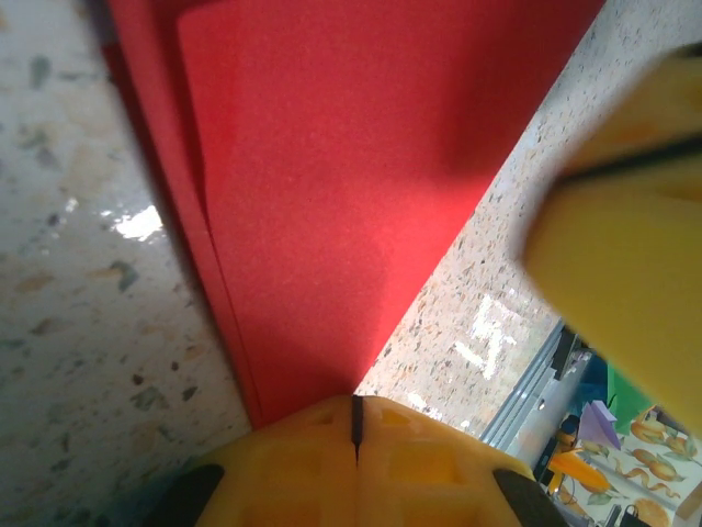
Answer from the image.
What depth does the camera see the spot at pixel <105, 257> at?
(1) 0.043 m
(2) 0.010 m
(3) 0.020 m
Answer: 1
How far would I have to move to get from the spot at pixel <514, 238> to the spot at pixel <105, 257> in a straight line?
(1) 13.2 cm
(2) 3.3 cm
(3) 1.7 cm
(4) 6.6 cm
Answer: 1
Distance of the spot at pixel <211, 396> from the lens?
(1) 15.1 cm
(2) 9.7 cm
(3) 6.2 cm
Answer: 3
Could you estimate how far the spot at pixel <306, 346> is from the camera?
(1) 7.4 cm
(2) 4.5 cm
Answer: 1
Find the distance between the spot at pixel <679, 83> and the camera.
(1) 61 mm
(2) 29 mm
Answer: 1
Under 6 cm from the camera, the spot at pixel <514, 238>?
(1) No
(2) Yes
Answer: 1
